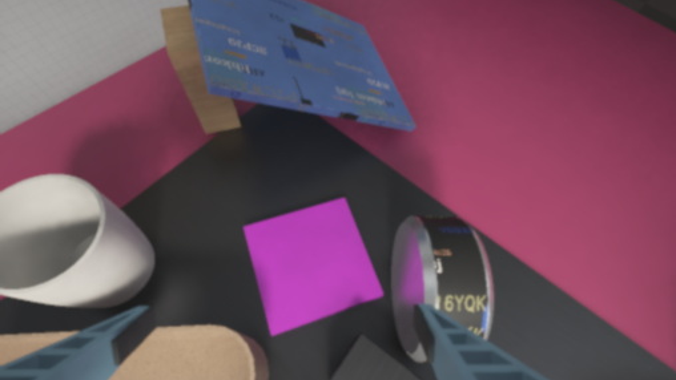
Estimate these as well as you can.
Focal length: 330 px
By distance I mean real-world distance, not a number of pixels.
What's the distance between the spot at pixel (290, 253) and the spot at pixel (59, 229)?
about 15.2 centimeters

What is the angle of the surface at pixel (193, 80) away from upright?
about 0 degrees

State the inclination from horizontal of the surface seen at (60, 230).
about 85 degrees

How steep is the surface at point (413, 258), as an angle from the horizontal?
about 90 degrees

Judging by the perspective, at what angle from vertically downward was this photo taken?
about 29 degrees

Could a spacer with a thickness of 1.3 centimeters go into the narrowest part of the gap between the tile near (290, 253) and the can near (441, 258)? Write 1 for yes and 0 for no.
0

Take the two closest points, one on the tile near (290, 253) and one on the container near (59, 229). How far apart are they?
about 6.5 centimeters

